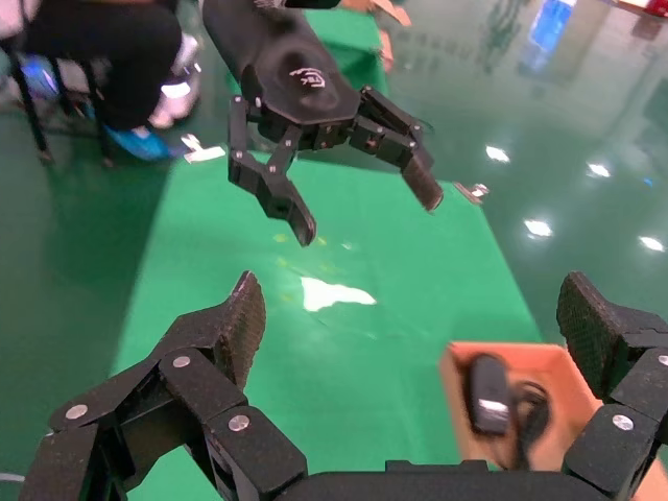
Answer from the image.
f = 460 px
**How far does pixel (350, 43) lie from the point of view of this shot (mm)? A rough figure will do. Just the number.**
1643

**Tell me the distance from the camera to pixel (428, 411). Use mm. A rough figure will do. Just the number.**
582

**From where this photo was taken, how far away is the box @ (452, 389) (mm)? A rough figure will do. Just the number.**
599

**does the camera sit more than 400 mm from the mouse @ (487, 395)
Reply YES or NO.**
YES

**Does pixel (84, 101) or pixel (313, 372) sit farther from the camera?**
pixel (84, 101)

